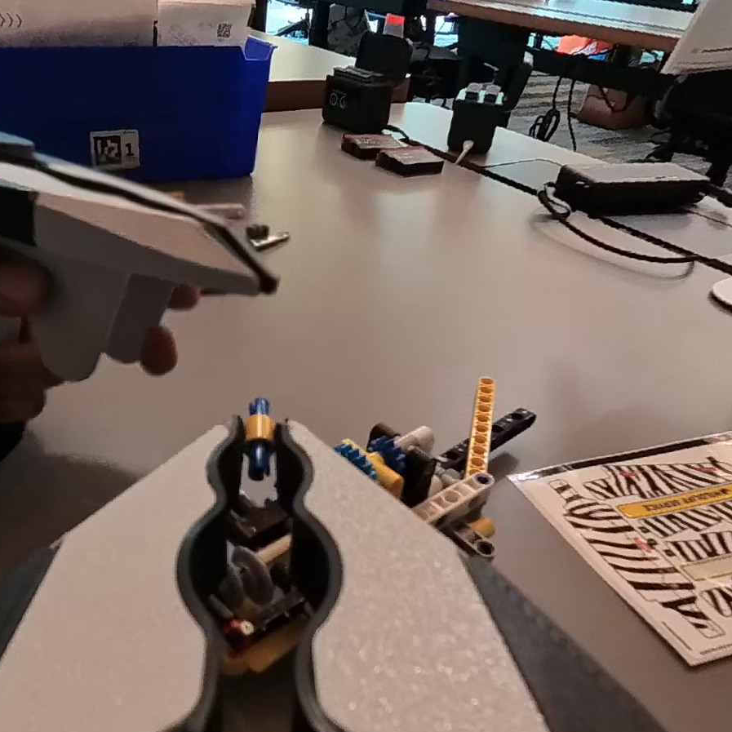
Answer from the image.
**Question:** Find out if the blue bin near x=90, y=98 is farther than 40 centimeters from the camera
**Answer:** yes

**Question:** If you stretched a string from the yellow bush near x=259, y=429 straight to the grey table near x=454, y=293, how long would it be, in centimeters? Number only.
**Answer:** 34.1

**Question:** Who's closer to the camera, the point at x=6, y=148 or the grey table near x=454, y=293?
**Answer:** point at x=6, y=148

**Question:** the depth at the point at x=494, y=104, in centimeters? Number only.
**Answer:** 78.2

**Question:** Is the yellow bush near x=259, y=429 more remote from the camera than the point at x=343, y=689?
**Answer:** yes

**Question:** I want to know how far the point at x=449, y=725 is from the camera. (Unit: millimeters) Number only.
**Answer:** 67

